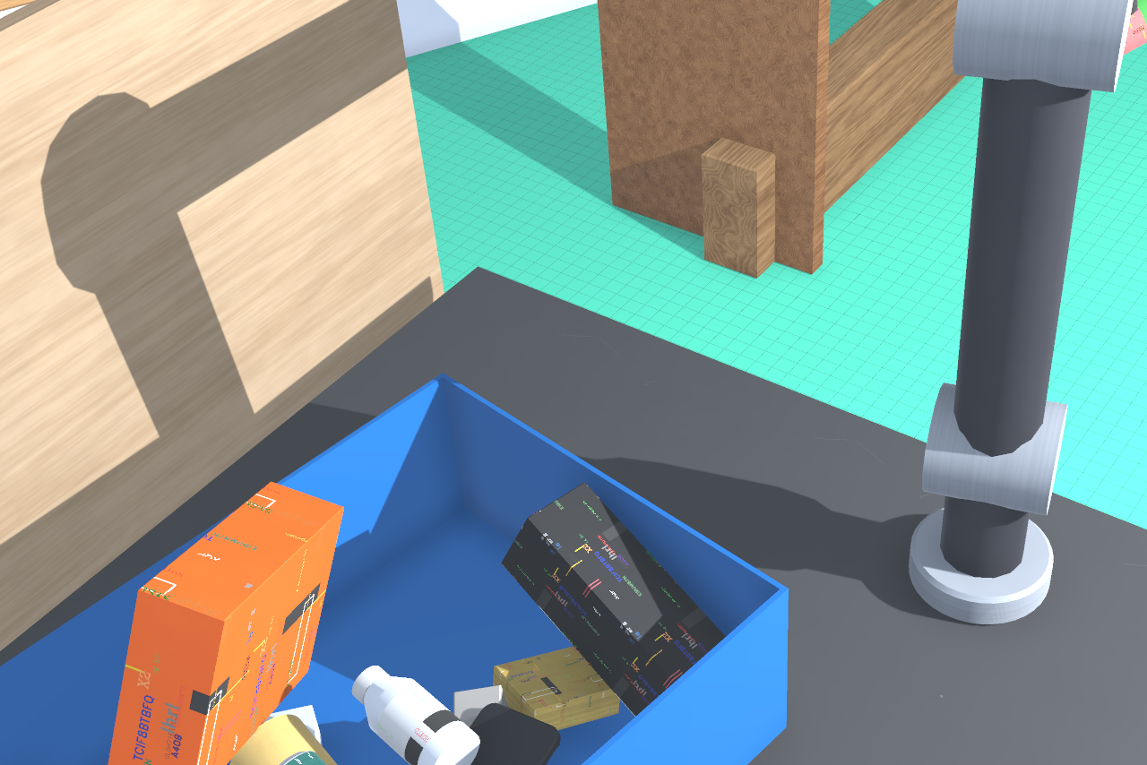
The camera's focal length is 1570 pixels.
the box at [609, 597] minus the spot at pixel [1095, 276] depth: -1.51 metres
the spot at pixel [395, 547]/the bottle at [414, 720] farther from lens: the spot at pixel [395, 547]
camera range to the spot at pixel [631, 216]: 3.01 metres
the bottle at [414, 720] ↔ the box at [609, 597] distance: 0.18 metres
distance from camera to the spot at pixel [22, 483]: 1.49 metres
